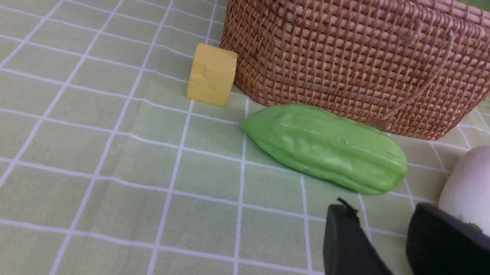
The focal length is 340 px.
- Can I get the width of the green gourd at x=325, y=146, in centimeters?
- 4.7 centimeters, roughly.
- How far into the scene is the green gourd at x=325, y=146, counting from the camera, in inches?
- Roughly 9.6 inches from the viewpoint.
